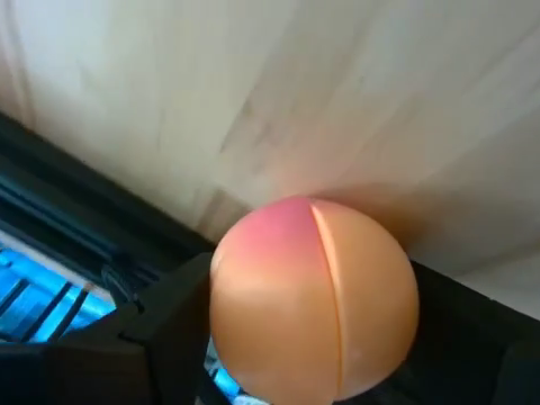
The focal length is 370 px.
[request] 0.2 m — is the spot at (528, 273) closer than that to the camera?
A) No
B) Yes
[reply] B) Yes
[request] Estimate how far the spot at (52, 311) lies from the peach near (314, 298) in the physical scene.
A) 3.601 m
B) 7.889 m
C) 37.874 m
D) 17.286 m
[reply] A) 3.601 m
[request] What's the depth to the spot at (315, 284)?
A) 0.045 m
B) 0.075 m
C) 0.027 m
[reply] B) 0.075 m
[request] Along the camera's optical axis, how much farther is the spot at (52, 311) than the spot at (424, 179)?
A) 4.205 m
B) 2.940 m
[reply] B) 2.940 m
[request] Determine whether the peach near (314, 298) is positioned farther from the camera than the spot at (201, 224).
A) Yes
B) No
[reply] B) No
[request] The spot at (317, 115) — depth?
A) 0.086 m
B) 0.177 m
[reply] A) 0.086 m
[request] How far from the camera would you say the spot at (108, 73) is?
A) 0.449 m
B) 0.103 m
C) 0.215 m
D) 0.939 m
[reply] B) 0.103 m
